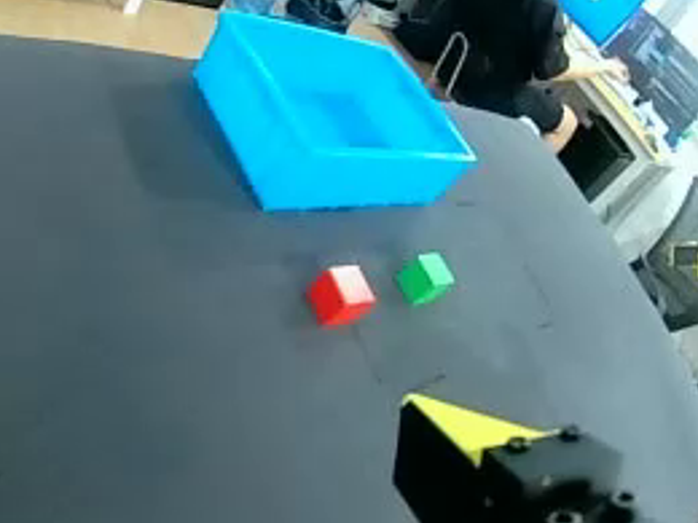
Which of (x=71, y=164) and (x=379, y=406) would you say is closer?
(x=71, y=164)

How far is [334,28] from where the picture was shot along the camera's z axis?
2.06 meters

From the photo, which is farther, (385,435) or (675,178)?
(675,178)

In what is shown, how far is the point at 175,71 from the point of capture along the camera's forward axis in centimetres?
45.9

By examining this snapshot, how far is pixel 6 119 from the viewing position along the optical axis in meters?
0.31

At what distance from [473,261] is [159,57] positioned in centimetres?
35.8

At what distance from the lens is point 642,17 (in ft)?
8.02

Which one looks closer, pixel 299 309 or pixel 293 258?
pixel 299 309

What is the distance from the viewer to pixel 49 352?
0.25 meters

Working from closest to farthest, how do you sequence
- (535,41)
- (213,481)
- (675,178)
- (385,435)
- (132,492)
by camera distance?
(132,492), (213,481), (385,435), (535,41), (675,178)

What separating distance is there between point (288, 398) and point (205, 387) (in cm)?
5.4

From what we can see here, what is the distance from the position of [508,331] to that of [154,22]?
1779 mm

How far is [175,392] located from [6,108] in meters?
0.22

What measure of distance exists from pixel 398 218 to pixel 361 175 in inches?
3.59

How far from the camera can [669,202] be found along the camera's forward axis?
2.82 m

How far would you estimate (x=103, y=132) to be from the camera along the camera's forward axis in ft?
1.19

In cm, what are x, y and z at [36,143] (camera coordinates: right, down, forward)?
(-19.9, -7.5, 31.7)

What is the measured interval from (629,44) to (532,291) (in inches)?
100.76

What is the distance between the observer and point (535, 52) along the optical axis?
1.89 metres

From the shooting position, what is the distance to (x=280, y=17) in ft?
6.89

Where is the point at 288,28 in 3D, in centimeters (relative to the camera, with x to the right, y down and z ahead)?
(-4.8, -20.9, 47.7)

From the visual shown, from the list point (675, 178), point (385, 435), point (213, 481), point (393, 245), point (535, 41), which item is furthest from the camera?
point (675, 178)

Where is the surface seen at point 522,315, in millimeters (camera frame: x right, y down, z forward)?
(179, 56, 560)
